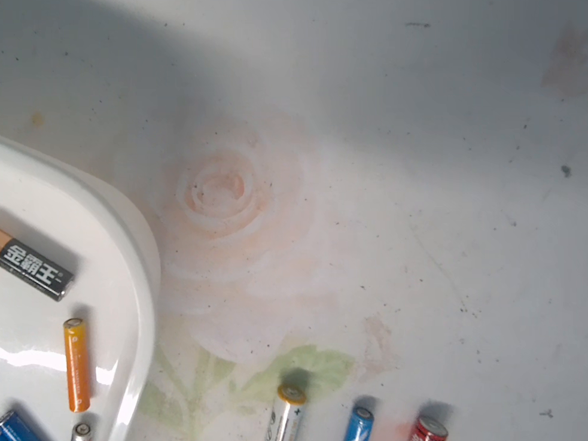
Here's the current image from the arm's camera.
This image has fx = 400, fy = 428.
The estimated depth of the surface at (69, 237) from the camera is 0.175m.
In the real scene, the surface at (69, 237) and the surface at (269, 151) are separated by 0.102m, point to point.
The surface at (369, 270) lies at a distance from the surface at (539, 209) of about 0.074m.
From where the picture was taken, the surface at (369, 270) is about 0.200m away.
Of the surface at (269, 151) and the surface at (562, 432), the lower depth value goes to the surface at (269, 151).
